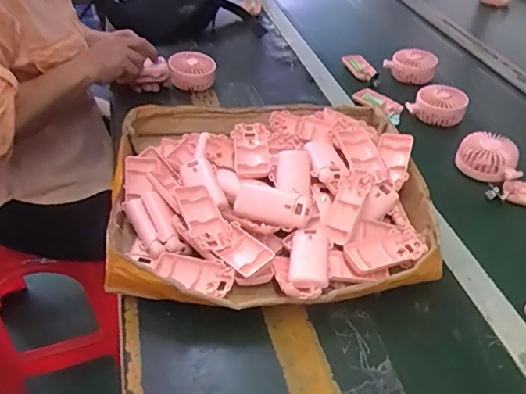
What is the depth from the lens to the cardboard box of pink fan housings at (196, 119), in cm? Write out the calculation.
Opposite edges: (109, 217), (434, 213)
Physical size across the line of sight ≈ 43.8 cm
Size in the image = √((434 - 109)² + (217 - 213)²) = 325 px
Focal length ≈ 490 px
Distance from the camera = focal length × physical size / size in the image = 490 × 43.8 / 325 = 66.0 cm
